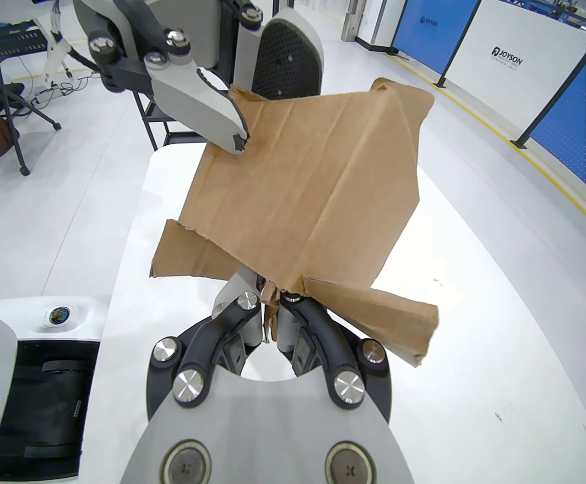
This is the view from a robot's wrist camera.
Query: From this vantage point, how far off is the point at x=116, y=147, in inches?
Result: 57.1 in
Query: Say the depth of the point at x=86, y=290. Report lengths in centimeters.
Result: 88.8 cm
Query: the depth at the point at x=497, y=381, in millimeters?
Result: 240 mm
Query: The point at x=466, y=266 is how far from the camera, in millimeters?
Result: 334 mm
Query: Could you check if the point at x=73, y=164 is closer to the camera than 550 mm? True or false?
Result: false
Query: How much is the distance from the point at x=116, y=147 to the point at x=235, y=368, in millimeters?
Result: 1844 mm
